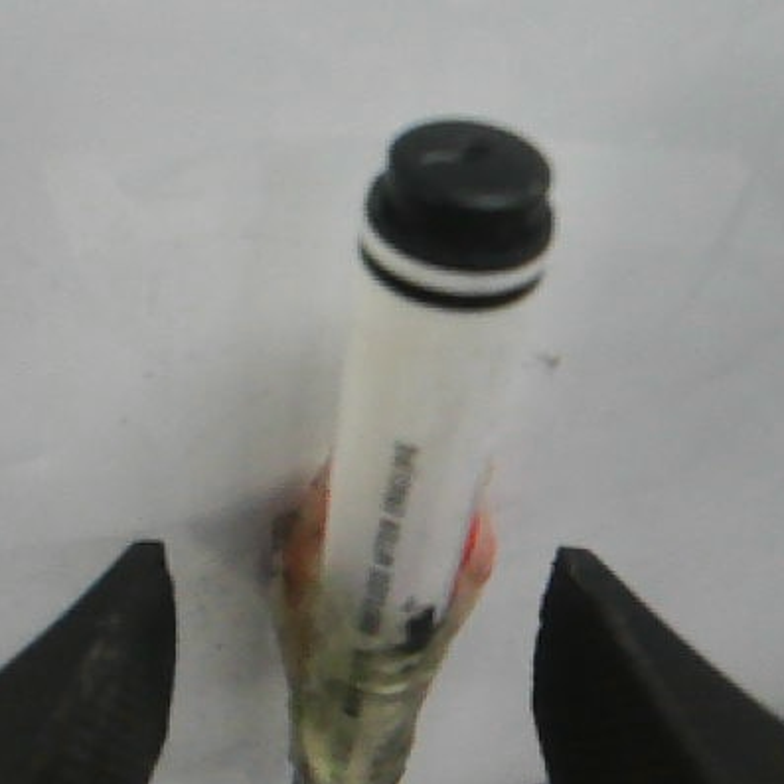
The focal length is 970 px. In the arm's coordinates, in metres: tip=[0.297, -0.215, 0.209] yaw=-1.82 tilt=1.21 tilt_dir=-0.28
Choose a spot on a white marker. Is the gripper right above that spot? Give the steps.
White marker: at (457, 232)
Going straight down, the gripper lands at: (361, 612)
Offset right in the image ≈ 0.001 m
Offset up in the image ≈ -0.005 m, ignoring height (the point only appears above the landing spot because of the viewpoint)
Image right, in the arm's axes = (cos(yaw), sin(yaw)) = (cos(-1.82), sin(-1.82)) = (-0.247, -0.969)
Image up, in the arm's axes = (-sin(yaw), cos(yaw)) = (0.969, -0.247)
Move = offset right * image right + offset up * image up = 0.001 * (-0.247, -0.969) + (-0.005) * (0.969, -0.247) = (-0.005, 0.000) m
Target = tip + move = (0.297, -0.215) + (-0.005, 0.000) = (0.292, -0.215) m
Length of the move = sqrt((-0.005)^2 + 0.000^2) = 0.005 m
Lined up (within 0.02 m)? 0.005 < 0.02, so yes
